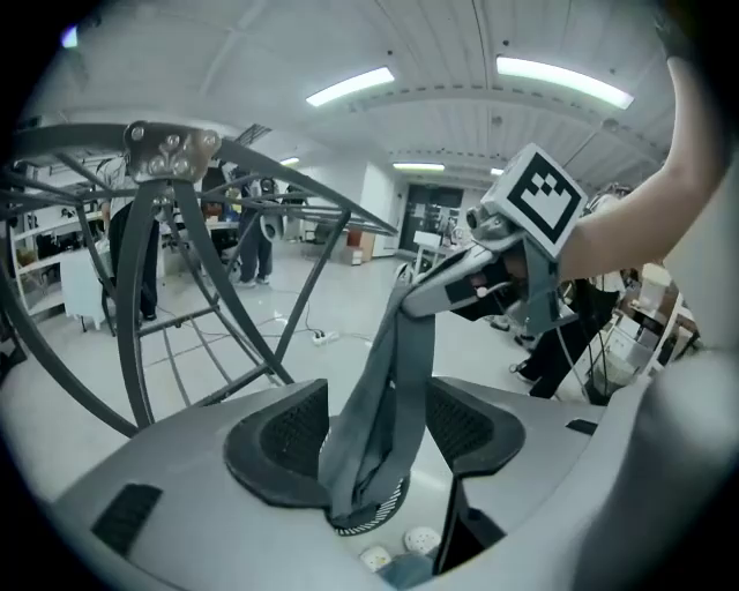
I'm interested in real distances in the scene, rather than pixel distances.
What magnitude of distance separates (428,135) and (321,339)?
3911 mm

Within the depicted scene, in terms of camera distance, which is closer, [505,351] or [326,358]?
[326,358]

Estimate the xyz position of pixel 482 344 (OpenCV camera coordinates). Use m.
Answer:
(1.081, 0.505, 1.562)

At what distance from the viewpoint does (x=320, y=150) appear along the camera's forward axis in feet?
12.459

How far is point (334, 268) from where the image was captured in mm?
3372

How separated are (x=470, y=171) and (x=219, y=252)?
5.430m

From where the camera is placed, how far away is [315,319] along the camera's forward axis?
1.541 metres

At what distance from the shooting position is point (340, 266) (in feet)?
11.872

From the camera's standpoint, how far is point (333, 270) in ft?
10.514

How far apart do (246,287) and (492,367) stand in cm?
274.0

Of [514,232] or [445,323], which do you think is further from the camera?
[445,323]

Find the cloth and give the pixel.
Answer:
(387, 399)

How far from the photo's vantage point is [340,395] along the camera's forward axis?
86.4 cm

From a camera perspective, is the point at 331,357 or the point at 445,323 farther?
the point at 445,323

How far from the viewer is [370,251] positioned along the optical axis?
14.537 ft

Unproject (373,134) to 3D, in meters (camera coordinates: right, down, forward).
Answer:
(-0.027, -3.327, 2.856)

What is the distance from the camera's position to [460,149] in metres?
2.752

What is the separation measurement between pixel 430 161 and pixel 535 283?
4.608 m
